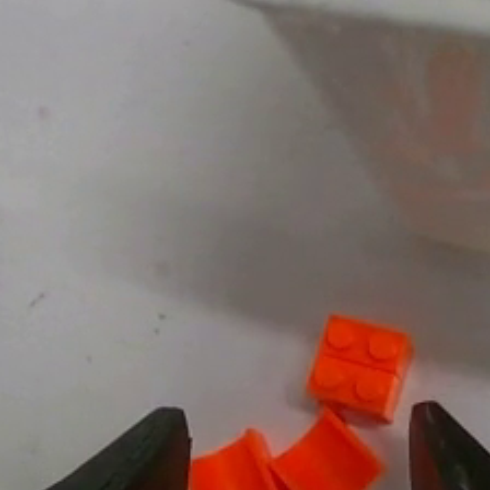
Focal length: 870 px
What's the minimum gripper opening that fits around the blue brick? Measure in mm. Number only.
not in this picture
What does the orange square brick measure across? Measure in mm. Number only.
17
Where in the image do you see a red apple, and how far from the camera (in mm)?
no red apple in view
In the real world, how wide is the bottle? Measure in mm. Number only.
not in this picture
